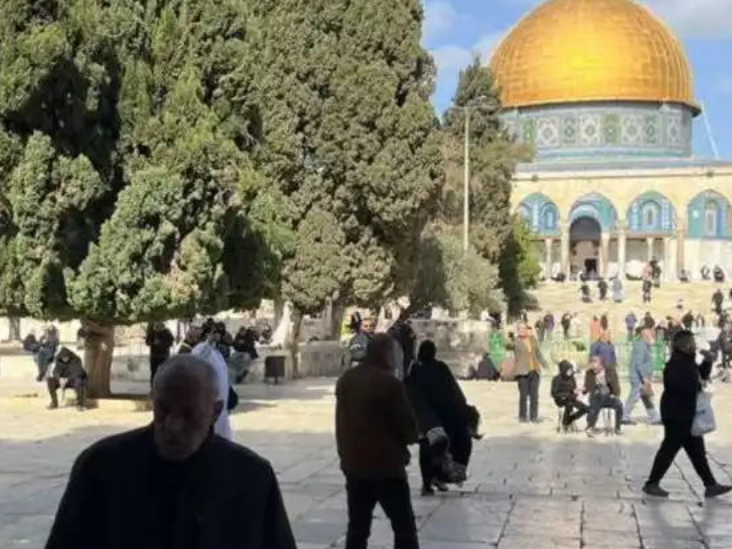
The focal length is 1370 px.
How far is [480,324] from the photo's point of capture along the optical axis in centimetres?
4411

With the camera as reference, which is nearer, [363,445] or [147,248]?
[363,445]

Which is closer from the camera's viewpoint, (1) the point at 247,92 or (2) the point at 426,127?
(1) the point at 247,92

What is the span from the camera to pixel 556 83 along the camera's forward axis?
8000 centimetres

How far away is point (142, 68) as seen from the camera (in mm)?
20179

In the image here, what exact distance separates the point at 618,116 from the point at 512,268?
2604cm

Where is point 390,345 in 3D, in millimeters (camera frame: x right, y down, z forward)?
(121, 386, 7591)

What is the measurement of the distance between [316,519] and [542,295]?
56520 mm

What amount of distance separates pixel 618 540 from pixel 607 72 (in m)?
71.5

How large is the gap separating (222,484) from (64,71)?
16.7m

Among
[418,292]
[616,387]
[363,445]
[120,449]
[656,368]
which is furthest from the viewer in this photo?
[418,292]

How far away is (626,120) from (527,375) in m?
61.3

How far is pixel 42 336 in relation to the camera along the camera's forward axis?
31.5 metres

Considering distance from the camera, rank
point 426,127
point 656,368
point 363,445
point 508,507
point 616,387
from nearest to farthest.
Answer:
point 363,445, point 508,507, point 616,387, point 656,368, point 426,127

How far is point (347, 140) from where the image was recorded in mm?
31899

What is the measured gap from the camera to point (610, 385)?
1868cm

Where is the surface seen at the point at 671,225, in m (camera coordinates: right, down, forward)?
(16.21, -2.67, 77.30)

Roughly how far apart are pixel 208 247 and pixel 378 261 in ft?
43.2

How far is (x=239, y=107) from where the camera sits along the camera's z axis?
21889 millimetres

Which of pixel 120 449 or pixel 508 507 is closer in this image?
pixel 120 449

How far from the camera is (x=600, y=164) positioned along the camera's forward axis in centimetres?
7870

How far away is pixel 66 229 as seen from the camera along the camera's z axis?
19.0 meters

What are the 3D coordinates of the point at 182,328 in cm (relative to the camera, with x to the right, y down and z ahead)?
(-485, 143, 3611)
